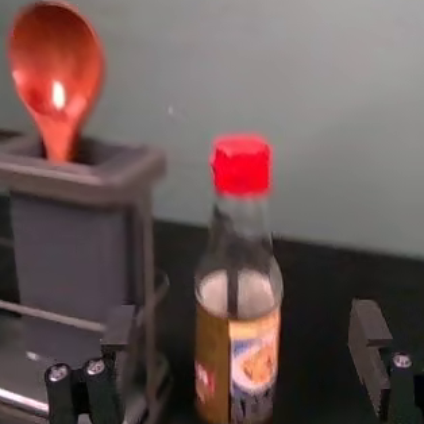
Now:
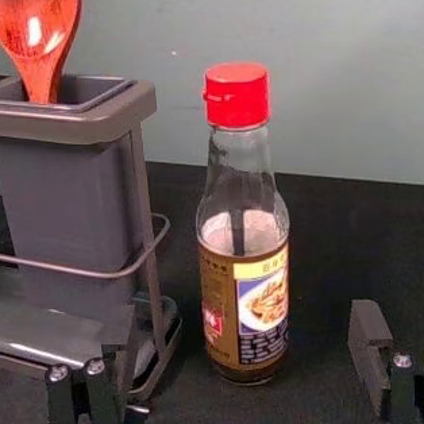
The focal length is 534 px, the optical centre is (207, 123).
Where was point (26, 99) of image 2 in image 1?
[45, 156]
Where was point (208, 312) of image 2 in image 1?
[201, 369]
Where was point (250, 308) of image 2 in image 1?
[242, 367]
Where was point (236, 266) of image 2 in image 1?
[231, 325]
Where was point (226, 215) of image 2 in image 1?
[223, 277]
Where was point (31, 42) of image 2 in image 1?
[54, 105]
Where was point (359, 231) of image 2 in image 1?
[347, 297]
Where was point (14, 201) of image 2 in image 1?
[24, 252]
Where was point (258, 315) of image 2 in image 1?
[249, 374]
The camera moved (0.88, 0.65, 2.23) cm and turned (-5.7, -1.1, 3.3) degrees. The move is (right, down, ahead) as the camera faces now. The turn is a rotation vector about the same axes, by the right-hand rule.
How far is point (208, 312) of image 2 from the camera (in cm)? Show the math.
Same point in image 1: (201, 369)
Lens distortion: small
Without the rotation = (201, 369) rotated by (5.7, 1.1, -3.3) degrees = (223, 307)
Disparity in x = 223 - 208 = 15 px
Pixels from centre = 223 - 207 = 16 px
Depth = (focal length · move right - pixels from centre · move ahead) / disparity = (534 · 0.88 - 16 · 2.23) / 15 = (469.92 - 35.68) / 15 = 434.24 / 15 = 28.9 cm
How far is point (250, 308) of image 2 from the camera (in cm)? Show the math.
Same point in image 1: (242, 367)
Lens distortion: small
Without the rotation = (242, 367) rotated by (5.7, 1.1, -3.3) degrees = (263, 303)
Disparity in x = 263 - 250 = 13 px
Pixels from centre = 263 - 207 = 56 px
Depth = (focal length · move right - pixels from centre · move ahead) / disparity = (534 · 0.88 - 56 · 2.23) / 13 = (469.92 - 124.88) / 13 = 345.04 / 13 = 26.5 cm
